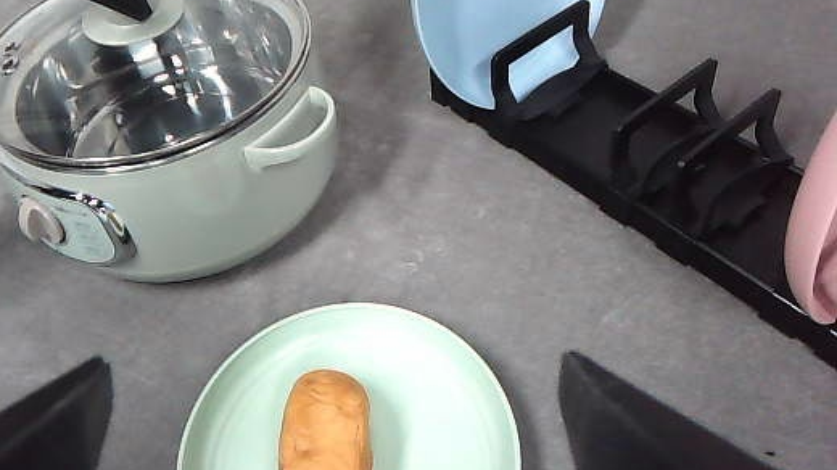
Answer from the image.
Operator: Depth-wise, the potato seen at <327, 446> or the green plate seen at <451, 383>: which comes first? Format: JSON
Robot: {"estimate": "potato"}
Operator: Quick check: the sage-green steamer seen at <224, 197> wider than 300 mm? Format: JSON
Robot: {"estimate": false}
Operator: Say which is nearer to the lens: the sage-green steamer seen at <224, 197> or the black dish rack seen at <644, 158>. Format: JSON
Robot: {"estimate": "sage-green steamer"}
